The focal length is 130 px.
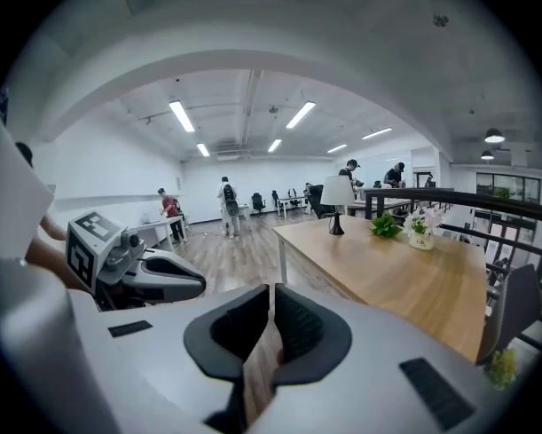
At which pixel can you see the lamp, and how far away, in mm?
(338,191), 725 mm

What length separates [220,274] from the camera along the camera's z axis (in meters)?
1.835

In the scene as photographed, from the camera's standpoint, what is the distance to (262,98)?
9.700 ft

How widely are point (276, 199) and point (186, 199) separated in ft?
13.569

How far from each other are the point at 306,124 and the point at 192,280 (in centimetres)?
590.6

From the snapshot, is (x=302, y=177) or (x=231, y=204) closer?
(x=231, y=204)

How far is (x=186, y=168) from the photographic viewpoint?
5.443 m

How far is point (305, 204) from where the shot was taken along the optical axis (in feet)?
19.473

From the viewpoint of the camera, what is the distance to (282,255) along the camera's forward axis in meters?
1.150

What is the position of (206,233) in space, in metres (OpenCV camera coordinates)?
(-2.099, 0.547, 4.088)

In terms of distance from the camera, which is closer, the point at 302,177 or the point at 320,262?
the point at 320,262

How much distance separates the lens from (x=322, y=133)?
5.284 meters

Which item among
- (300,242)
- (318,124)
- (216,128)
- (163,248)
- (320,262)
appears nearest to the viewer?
(320,262)

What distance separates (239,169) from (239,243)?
4.006 metres

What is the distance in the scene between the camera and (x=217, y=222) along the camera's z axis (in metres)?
5.749

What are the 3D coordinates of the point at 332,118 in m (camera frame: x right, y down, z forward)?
(2.279, -3.681, 4.095)

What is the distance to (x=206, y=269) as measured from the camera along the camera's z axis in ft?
6.523

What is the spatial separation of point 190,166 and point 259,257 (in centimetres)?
565.6
